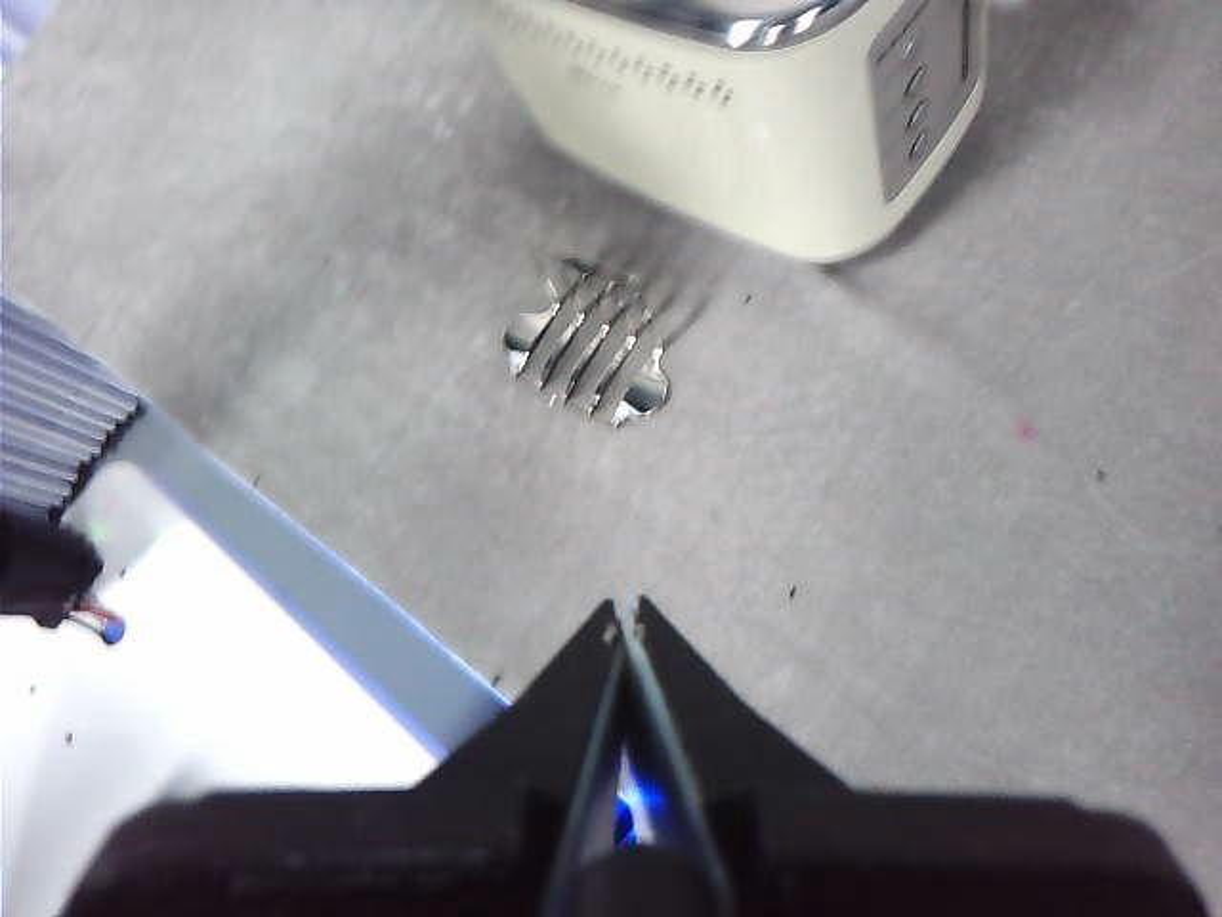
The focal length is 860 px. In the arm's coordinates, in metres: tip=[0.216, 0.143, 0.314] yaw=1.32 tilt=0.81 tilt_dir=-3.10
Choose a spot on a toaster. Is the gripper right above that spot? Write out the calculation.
Toaster: pixel (795, 123)
Where the gripper would land: (811, 771)
Error right in the image ≈ 0.022 m
Error up in the image ≈ 0.238 m
Image right, in the arm's axes = (cos(yaw), sin(yaw)) = (cos(1.32), sin(1.32)) = (0.248, 0.969)
Image up, in the arm's axes = (-sin(yaw), cos(yaw)) = (-0.969, 0.248)
Move = error right × image right + error up × image up = 0.022 × (0.248, 0.969) + 0.238 × (-0.969, 0.248) = (-0.225, 0.080) m
New position = tip + move = (0.216, 0.143) + (-0.225, 0.080) = (-0.009, 0.223) m
Length of the move = √((-0.225)² + 0.080²) = 0.239 m
Lined up (within 0.02 m)? 0.239 ≥ 0.02, so no
